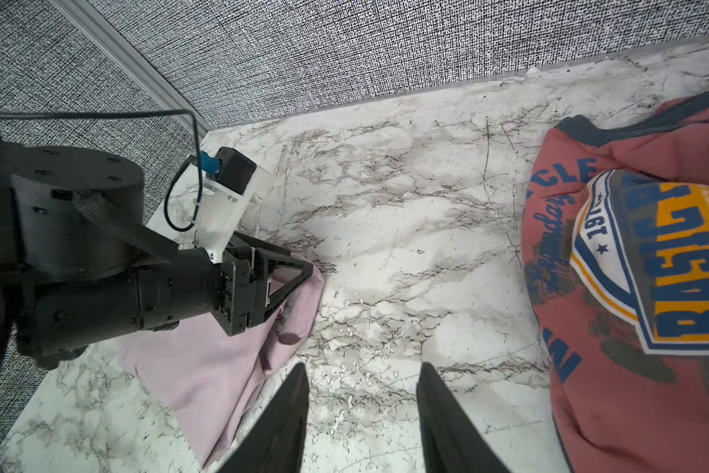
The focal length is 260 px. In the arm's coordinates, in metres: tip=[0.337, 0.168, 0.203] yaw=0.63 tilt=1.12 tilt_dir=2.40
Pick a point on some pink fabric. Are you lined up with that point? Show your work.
Pink fabric: at (226, 365)
Going straight down, the gripper lands at: (442, 406)
Offset right in the image ~ -0.246 m
Offset up in the image ~ 0.044 m
Image right, in the arm's axes = (cos(yaw), sin(yaw)) = (cos(0.63), sin(0.63)) = (0.808, 0.589)
Image up, in the arm's axes = (-sin(yaw), cos(yaw)) = (-0.589, 0.808)
Move = offset right * image right + offset up * image up = -0.246 * (0.808, 0.589) + 0.044 * (-0.589, 0.808) = (-0.225, -0.109) m
New position = tip + move = (0.337, 0.168) + (-0.225, -0.109) = (0.112, 0.059) m
Length of the move = sqrt((-0.225)**2 + (-0.109)**2) = 0.250 m
Lined up (within 0.02 m)? 0.250 >= 0.02, so no
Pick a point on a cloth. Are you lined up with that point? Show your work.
Cloth: at (652, 381)
Going straight down, the gripper lands at: (442, 406)
Offset right in the image ~ 0.136 m
Offset up in the image ~ 0.006 m
Image right, in the arm's axes = (cos(yaw), sin(yaw)) = (cos(0.63), sin(0.63)) = (0.808, 0.589)
Image up, in the arm's axes = (-sin(yaw), cos(yaw)) = (-0.589, 0.808)
Move = offset right * image right + offset up * image up = 0.136 * (0.808, 0.589) + 0.006 * (-0.589, 0.808) = (0.106, 0.085) m
New position = tip + move = (0.337, 0.168) + (0.106, 0.085) = (0.443, 0.253) m
Length of the move = sqrt(0.106**2 + 0.085**2) = 0.136 m
Lined up (within 0.02 m)? 0.136 >= 0.02, so no
